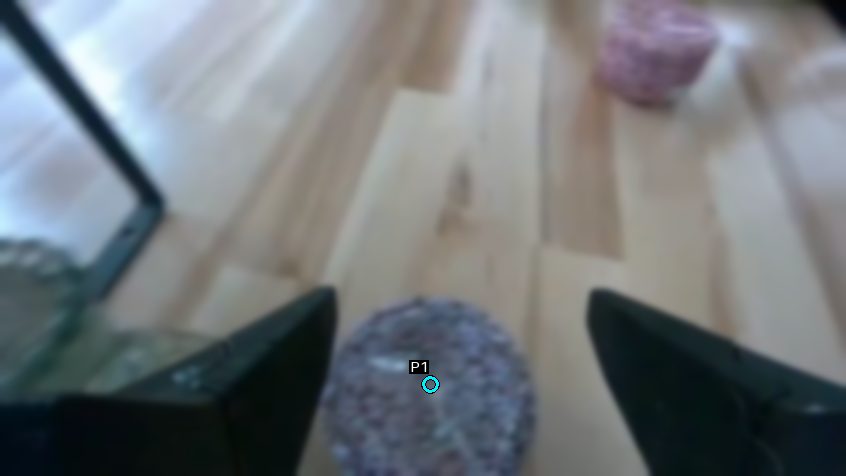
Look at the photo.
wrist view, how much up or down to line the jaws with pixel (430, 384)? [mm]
18 mm down.
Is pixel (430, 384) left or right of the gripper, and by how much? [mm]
9 mm to the left.
